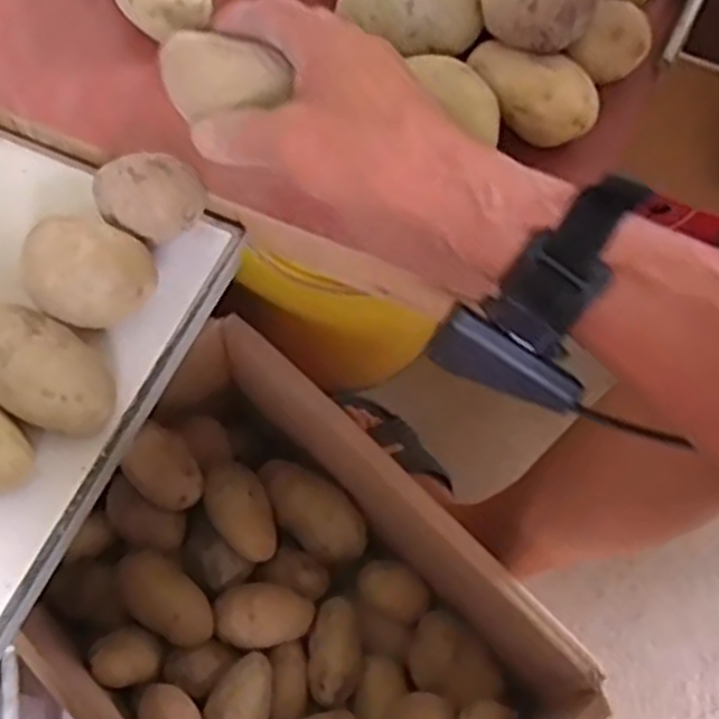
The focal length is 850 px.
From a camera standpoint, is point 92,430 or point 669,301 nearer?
point 669,301

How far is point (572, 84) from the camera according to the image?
1.654 feet

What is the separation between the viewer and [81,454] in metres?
0.454

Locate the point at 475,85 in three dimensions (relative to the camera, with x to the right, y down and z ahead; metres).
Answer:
(0.063, -0.151, 0.505)

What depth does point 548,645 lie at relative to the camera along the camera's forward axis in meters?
0.571

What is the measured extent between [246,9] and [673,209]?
606 millimetres

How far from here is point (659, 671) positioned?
0.797m

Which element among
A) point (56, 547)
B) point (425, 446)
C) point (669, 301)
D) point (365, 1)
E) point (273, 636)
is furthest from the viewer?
point (425, 446)

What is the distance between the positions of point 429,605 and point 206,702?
0.200 m

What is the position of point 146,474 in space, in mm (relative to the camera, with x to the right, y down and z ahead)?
(-169, 91, 653)

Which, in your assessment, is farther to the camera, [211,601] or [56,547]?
[211,601]

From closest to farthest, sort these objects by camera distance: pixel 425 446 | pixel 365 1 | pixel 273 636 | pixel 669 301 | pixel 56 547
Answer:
pixel 669 301 < pixel 56 547 < pixel 365 1 < pixel 273 636 < pixel 425 446

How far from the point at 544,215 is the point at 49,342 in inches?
9.86

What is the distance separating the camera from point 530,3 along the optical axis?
0.493 m

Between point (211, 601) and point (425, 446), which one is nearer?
point (211, 601)

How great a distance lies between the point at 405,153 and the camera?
0.367m

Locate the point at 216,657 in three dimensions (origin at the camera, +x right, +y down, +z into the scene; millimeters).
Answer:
(-116, 243, 660)

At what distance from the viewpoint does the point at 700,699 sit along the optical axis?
2.563ft

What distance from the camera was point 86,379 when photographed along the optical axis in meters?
0.436

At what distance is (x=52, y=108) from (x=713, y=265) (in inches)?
15.90

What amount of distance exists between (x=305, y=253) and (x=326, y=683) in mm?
346

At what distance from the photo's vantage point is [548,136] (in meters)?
0.514

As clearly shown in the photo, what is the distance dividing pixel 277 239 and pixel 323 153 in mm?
152
